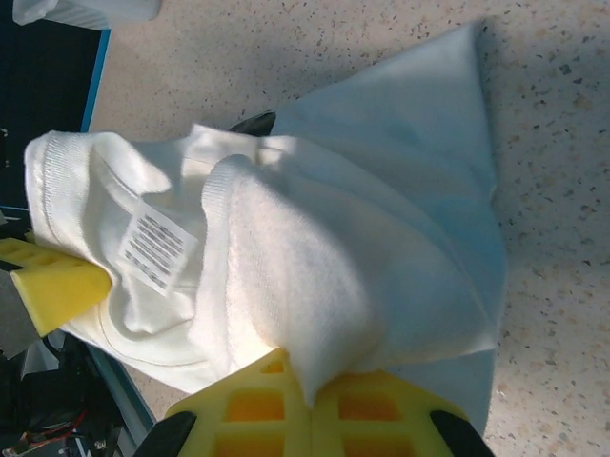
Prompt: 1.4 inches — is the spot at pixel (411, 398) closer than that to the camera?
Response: No

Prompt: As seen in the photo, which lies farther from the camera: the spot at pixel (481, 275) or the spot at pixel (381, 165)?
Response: The farther one is the spot at pixel (381, 165).

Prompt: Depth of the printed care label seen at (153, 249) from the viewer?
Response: Its depth is about 6.7 inches.

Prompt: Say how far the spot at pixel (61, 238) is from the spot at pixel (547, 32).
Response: Just about 9.6 inches.

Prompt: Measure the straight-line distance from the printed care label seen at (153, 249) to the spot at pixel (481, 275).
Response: Roughly 5.7 inches in a straight line.

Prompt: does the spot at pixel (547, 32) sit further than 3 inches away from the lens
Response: Yes

